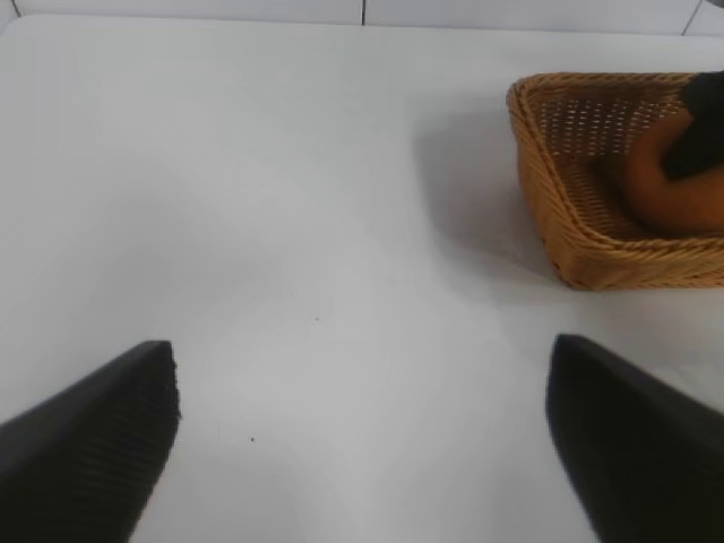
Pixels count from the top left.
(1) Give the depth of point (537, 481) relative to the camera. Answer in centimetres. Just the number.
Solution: 34.6
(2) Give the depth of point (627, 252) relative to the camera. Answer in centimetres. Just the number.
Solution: 37.3
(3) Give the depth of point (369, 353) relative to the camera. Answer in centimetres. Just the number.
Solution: 39.4
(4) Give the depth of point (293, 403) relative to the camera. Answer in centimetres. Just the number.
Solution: 36.8
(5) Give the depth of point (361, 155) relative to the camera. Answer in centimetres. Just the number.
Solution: 52.4
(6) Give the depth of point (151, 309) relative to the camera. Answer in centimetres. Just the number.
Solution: 40.6
